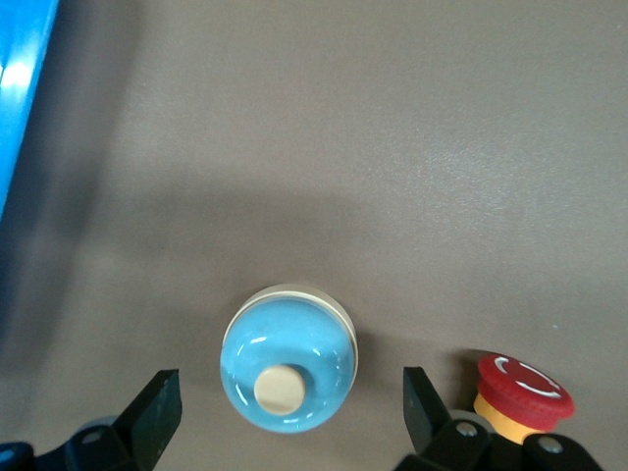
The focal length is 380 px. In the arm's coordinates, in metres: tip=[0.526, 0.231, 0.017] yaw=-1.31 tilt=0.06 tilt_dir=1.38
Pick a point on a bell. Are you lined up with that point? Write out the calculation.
Bell: pixel (288, 365)
Where the gripper would land: (291, 375)
Error right in the picture ≈ 0.001 m
Error up in the picture ≈ 0.012 m
Picture right, in the arm's axes = (cos(yaw), sin(yaw)) = (cos(-1.31), sin(-1.31)) = (0.258, -0.966)
Picture up, in the arm's axes = (-sin(yaw), cos(yaw)) = (0.966, 0.258)
Move = error right * picture right + error up * picture up = 0.001 * (0.258, -0.966) + 0.012 * (0.966, 0.258) = (0.012, 0.002) m
Goal = tip + move = (0.526, 0.231) + (0.012, 0.002) = (0.538, 0.233) m
Length of the move = sqrt(0.012^2 + 0.002^2) = 0.012 m
Lined up (within 0.02 m)? 0.012 < 0.02, so yes
